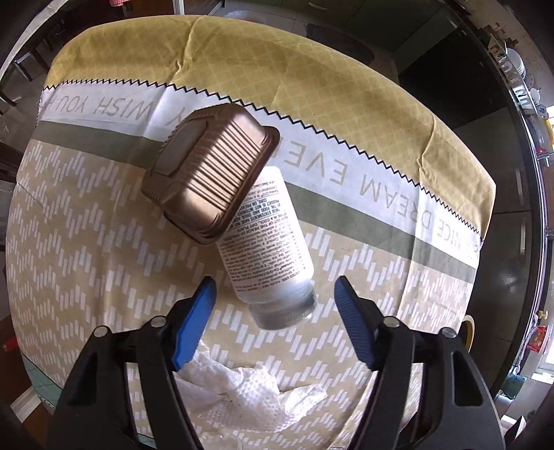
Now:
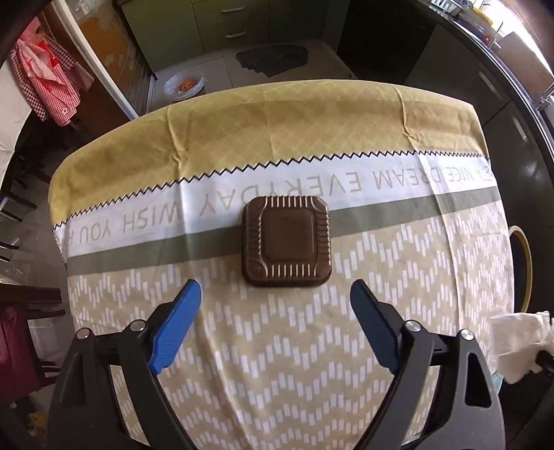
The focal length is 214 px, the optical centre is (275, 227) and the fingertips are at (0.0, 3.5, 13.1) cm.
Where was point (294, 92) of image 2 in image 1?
[329, 59]
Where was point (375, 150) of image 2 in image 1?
[379, 158]
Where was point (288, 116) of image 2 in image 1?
[310, 77]
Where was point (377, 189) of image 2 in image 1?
[359, 194]
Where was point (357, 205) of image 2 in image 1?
[329, 197]
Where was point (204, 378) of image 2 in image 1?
[91, 292]
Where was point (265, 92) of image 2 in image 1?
[300, 43]
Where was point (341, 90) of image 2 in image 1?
[378, 83]
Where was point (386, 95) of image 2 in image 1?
[421, 117]
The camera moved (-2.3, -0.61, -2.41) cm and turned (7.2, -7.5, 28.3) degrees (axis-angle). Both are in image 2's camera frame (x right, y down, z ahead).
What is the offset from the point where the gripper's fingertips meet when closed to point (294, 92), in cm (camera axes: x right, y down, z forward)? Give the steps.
Match in image 1: (329, 59)
Lens distortion: too large to triangulate
Depth: about 17.3 cm
Right of the camera: about 1.9 cm
Down from the camera: about -12.7 cm
Offset = (right, down, depth) - fingertips = (1.9, -12.7, 17.3) - (0.0, 3.5, 13.1) = (1.9, -16.2, 4.2) cm
Between the fingers? no
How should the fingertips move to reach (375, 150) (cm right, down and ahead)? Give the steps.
Match in image 1: (379, 158)
Lens distortion: too large to triangulate
Depth: about 18.8 cm
Right of the camera: about 10.1 cm
Down from the camera: about -7.7 cm
Offset = (right, down, depth) - fingertips = (10.1, -7.7, 18.8) - (0.0, 3.5, 13.1) = (10.1, -11.2, 5.7) cm
Between the fingers? no
